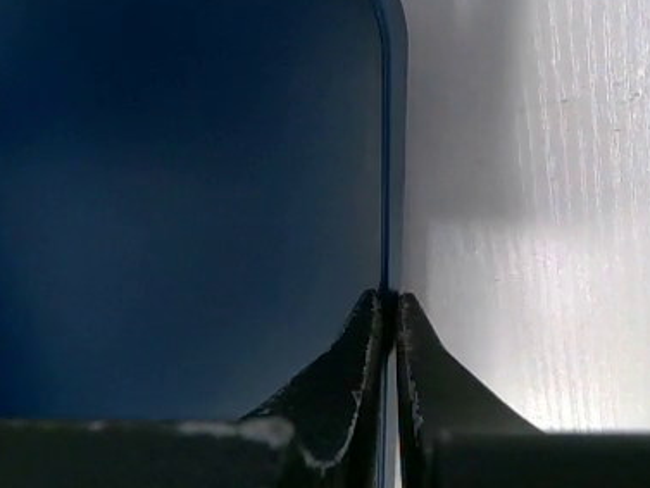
**Question:** I want the one farther from the camera, the spot at pixel (533, 226) or the spot at pixel (280, 269).
**Answer:** The spot at pixel (280, 269)

**Question:** Give the depth of the spot at pixel (38, 406) relative to the camera. Roughly is fine.
**Answer:** ~0.26 meters

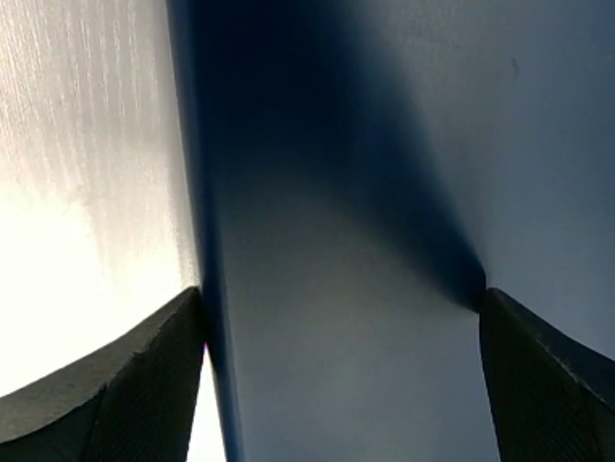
**Question:** I want the one farther from the camera, the spot at pixel (539, 215) or the spot at pixel (100, 226).
**Answer:** The spot at pixel (100, 226)

**Question:** Give the depth of the spot at pixel (501, 120) relative to the camera. Roughly is fine.
**Answer:** ~0.12 meters

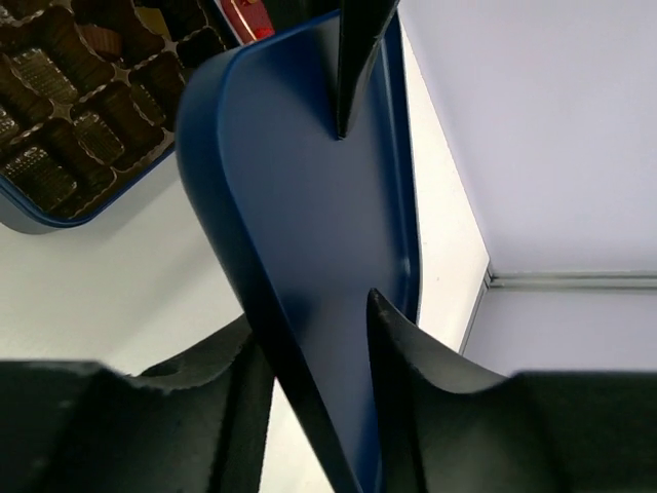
**Question:** I want the one farther from the camera, the spot at pixel (8, 152) or the spot at pixel (234, 372).
**Answer:** The spot at pixel (8, 152)

**Question:** Give the depth of the spot at pixel (500, 245) relative to the camera. Roughly is fine.
**Answer:** ~0.83 meters

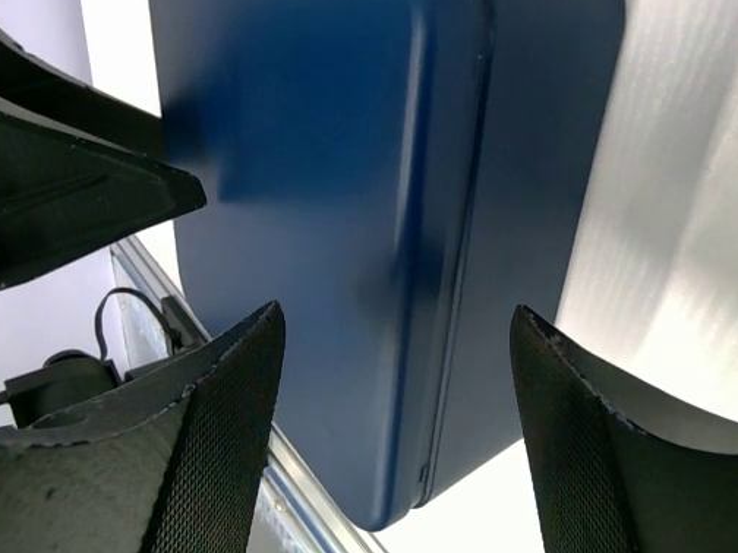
**Question:** I want the one farther from the camera, the spot at pixel (27, 32) or the spot at pixel (328, 534).
**Answer:** The spot at pixel (27, 32)

**Question:** Give the depth of the spot at pixel (420, 530) relative to the camera. Roughly is fine.
**Answer:** ~0.30 meters

